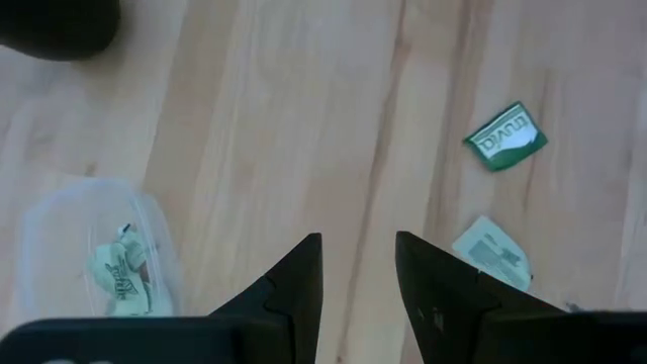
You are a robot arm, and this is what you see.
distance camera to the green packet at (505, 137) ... 24.7 cm
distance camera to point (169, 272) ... 26.2 cm
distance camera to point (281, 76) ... 27.2 cm
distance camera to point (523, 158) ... 24.5 cm
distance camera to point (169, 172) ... 27.3 cm
